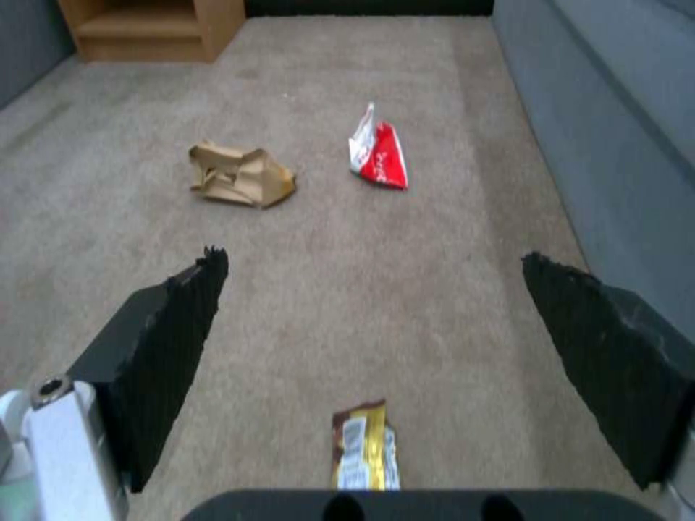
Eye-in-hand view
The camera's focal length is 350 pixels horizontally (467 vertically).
Relative to the camera, the point at (95,363) sits at a depth of 6.8 centimeters.
Relative to the camera, the point at (376,379) sits at a depth of 40.9 centimeters.
Relative to the camera, the point at (465,302) sits at a depth of 47.0 centimeters.
Relative to the camera, the point at (508,45) sits at a depth of 88.5 centimeters.
Relative to the camera, the point at (209,380) sits at a depth of 41.6 centimeters.
Relative to the camera, the point at (267,256) sits at a depth of 53.3 centimeters.
